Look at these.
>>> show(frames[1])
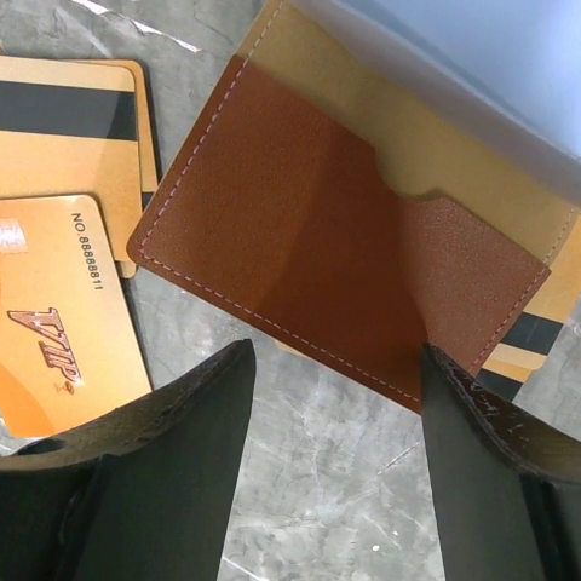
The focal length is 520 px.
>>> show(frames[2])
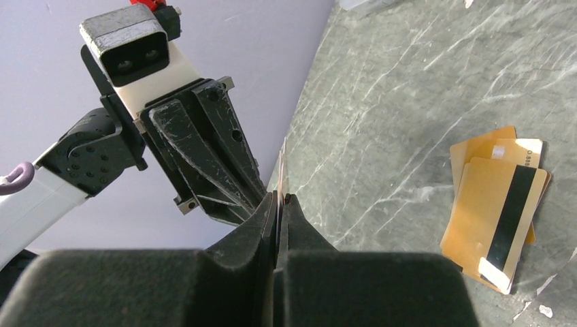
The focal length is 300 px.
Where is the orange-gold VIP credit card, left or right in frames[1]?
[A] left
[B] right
A

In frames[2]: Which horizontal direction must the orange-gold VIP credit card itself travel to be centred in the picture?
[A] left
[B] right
A

